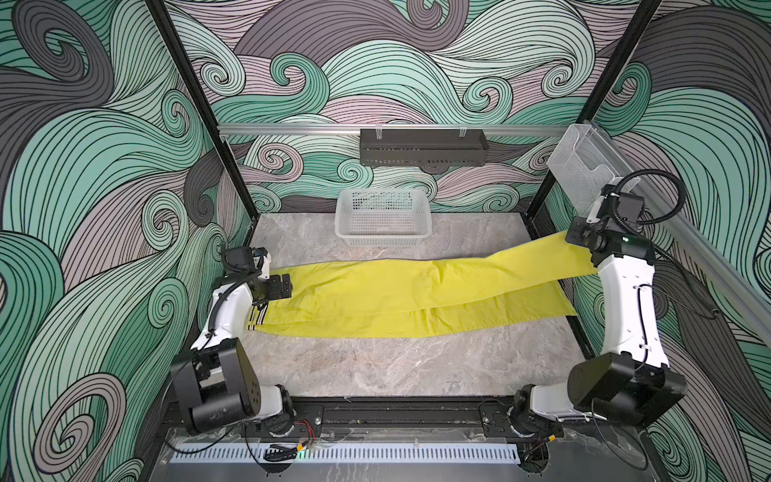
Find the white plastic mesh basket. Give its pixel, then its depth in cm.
(367, 218), 121.4 cm
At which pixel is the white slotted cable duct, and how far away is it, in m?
(210, 452), 0.711 m
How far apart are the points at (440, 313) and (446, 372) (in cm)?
18.3
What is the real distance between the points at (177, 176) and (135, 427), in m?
0.62
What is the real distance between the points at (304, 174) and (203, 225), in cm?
39.2
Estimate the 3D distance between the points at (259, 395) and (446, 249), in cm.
82.1
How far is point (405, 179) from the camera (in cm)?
115.3
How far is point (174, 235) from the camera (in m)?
0.80
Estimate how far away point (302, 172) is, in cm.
112.6
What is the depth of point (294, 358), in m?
0.86
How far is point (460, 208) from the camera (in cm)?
125.8
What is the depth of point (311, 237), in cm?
116.9
